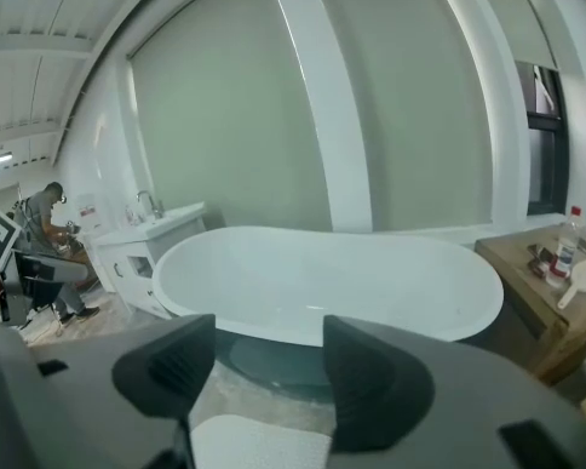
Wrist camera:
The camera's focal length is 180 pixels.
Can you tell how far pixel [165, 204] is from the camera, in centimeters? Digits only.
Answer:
147
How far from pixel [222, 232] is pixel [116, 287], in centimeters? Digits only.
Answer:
129
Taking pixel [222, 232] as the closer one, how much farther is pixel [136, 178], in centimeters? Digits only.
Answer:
25
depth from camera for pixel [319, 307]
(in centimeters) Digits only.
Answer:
97
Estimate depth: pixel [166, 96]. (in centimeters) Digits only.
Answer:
106
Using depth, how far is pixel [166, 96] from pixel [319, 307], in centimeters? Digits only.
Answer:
193
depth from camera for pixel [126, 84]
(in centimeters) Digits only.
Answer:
100
